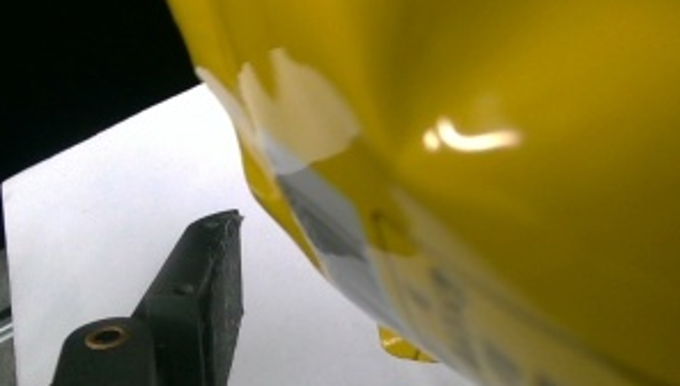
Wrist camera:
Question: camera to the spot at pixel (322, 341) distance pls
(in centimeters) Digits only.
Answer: 18.9

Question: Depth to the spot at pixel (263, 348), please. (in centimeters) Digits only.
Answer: 19.1

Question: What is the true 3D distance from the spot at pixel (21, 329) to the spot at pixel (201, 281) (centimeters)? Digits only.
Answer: 19.6

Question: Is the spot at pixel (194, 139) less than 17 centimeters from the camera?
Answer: No.

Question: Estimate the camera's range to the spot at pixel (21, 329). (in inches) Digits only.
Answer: 8.7

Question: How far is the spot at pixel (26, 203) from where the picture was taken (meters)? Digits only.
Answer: 0.287

